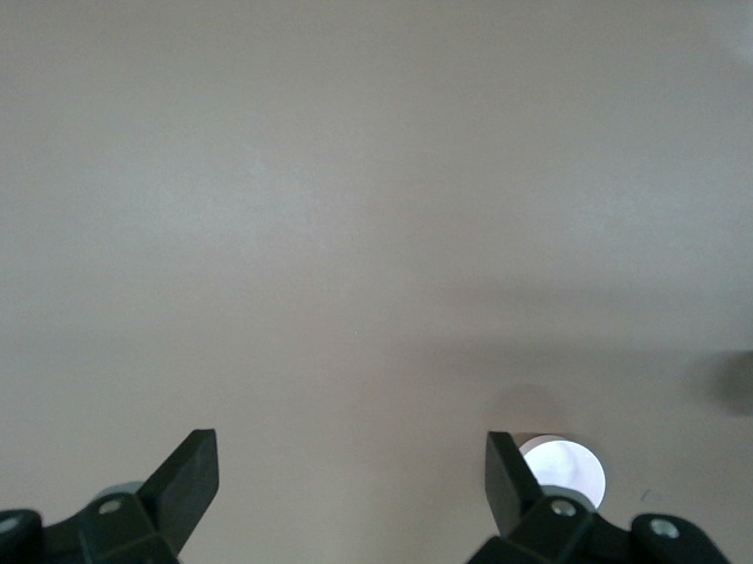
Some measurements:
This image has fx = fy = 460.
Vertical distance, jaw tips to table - 43.9 cm
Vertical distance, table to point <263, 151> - 0.0 cm
